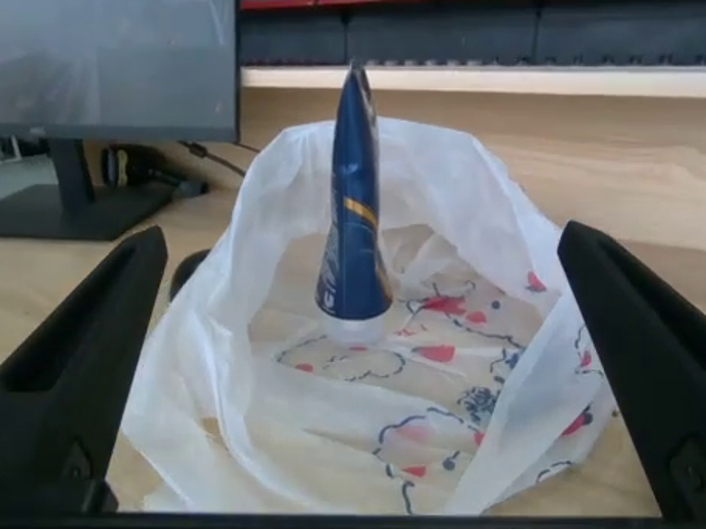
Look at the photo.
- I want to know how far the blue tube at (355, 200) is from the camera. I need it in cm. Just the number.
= 31
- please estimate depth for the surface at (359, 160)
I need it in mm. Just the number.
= 302
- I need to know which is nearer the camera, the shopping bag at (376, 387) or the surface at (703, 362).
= surface at (703, 362)
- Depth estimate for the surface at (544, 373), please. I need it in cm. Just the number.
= 31
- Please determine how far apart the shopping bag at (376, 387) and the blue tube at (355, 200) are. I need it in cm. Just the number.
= 12
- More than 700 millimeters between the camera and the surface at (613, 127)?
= no
